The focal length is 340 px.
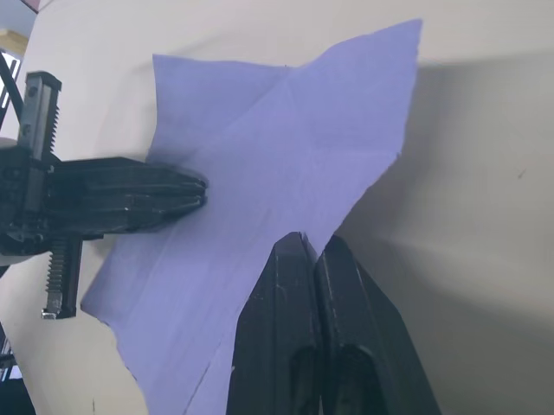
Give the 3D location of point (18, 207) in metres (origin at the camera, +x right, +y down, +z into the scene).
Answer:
(-0.109, 0.001, 0.141)

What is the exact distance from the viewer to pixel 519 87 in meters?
0.083

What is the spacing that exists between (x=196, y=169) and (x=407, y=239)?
3.78 inches

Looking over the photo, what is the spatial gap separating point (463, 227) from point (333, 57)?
0.205ft

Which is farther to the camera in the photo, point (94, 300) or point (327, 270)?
point (94, 300)

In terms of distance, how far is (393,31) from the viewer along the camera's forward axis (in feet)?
0.288

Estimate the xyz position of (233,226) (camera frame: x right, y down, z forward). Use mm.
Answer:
(-16, 8, 124)

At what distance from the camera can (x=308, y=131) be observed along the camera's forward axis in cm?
11.1

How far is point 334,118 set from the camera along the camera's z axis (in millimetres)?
101

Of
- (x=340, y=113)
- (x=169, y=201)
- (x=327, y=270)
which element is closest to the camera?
(x=327, y=270)

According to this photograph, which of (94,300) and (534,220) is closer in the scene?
(534,220)

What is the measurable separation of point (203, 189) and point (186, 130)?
0.130ft

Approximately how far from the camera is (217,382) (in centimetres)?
9.9

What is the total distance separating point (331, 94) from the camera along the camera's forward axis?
0.335 ft

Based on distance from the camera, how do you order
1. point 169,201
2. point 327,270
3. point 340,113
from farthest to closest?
point 169,201, point 340,113, point 327,270

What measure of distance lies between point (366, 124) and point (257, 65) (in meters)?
0.074

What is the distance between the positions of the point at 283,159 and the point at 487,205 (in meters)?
0.062

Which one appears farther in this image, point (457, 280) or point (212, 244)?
point (212, 244)

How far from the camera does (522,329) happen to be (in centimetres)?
7.3

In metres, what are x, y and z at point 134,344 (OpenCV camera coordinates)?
(-0.060, 0.059, 0.141)

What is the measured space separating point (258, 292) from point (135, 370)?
0.095 metres

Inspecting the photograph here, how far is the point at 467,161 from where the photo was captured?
8.5cm

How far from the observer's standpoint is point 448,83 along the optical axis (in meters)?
0.091
